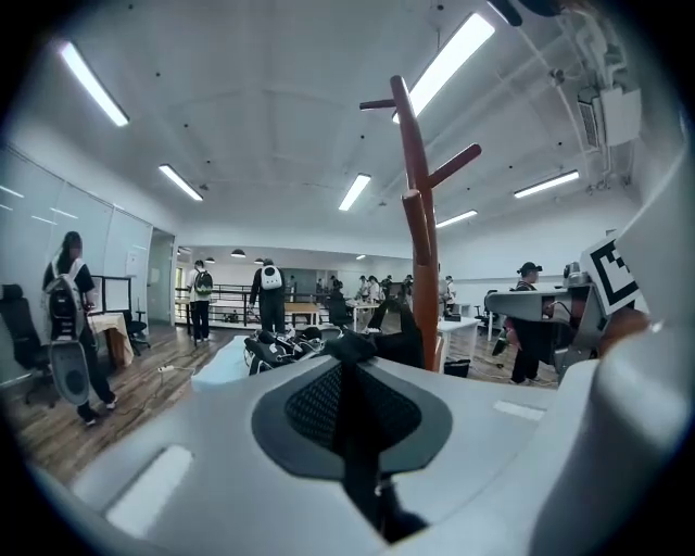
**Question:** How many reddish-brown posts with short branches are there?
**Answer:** There is one reddish-brown post with short branches.

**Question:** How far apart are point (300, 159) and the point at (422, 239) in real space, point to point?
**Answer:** 3.54m

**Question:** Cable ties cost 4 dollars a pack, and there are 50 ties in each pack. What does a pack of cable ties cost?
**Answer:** 4 dollars

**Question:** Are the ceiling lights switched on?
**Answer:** Yes, the ceiling lights are on.

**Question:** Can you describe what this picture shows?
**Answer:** It is a wide-angle view of a large white room with a wooden floor, where several people stand among tables and chairs, and a reddish-brown post with short branches rises from behind a pale surface in front.

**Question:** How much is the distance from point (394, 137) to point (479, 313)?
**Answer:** 4.81m

